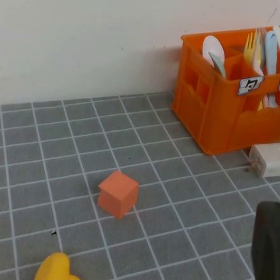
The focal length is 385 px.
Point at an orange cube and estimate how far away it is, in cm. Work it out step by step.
Location: (119, 193)
Edge pixels: (105, 211), (128, 176)
Apparent size = √((128 − 105)² + (211 − 176)²) = 42 px
Actual size ≈ 5.2 cm
Depth = focal length × actual size ÷ apparent size = 385 × 5.2 ÷ 42 = 47.7 cm
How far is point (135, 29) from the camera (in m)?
0.628
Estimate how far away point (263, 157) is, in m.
0.558
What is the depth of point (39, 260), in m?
0.428
